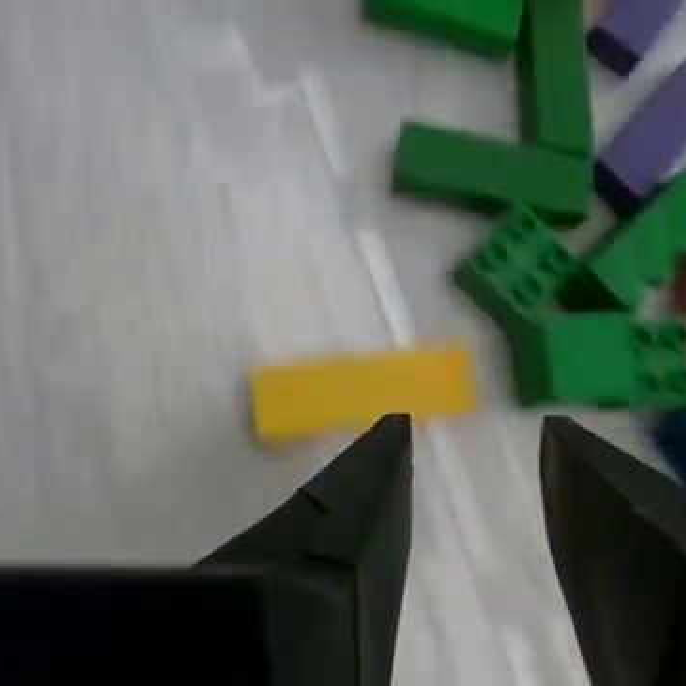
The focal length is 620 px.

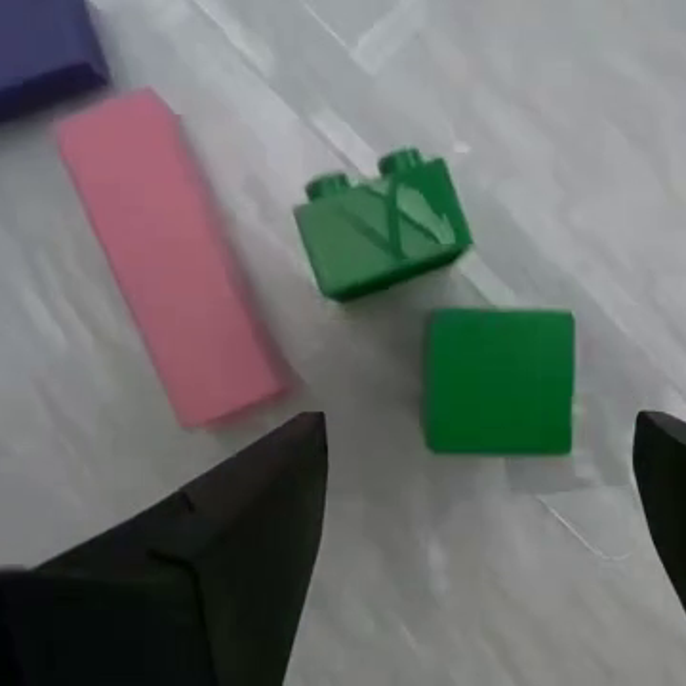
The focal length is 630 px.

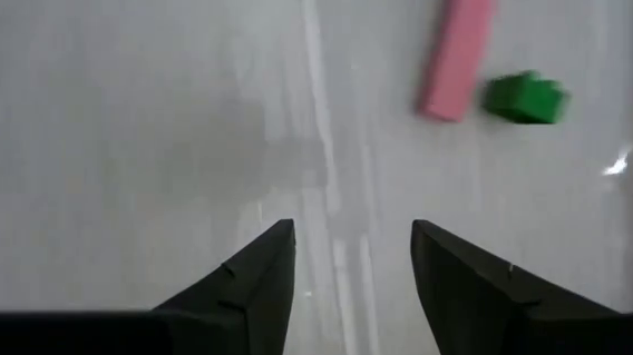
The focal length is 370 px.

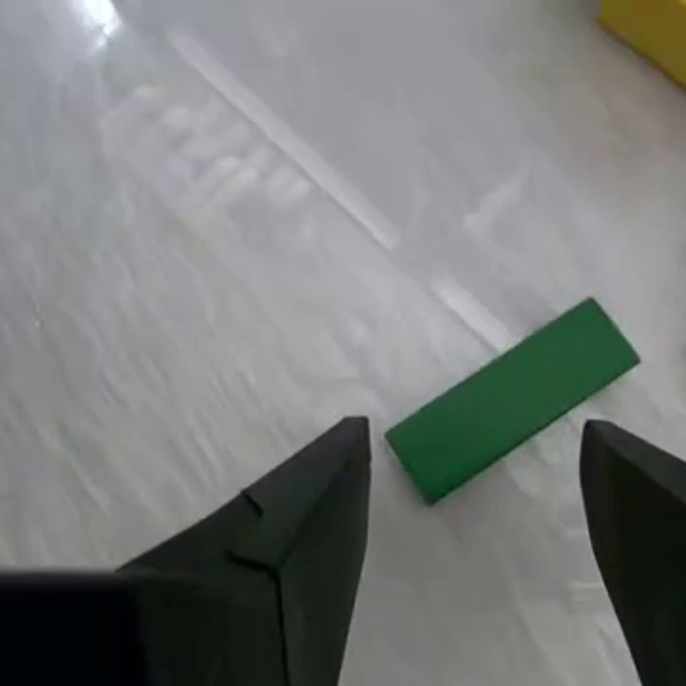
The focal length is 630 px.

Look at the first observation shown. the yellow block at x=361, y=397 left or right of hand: Left
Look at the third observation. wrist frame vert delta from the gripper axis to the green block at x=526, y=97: 2.8 cm up
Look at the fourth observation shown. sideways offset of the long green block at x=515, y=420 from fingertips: 1.8 cm right
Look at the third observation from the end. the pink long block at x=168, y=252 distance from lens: 14.1 cm
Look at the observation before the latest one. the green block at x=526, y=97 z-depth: 20.4 cm
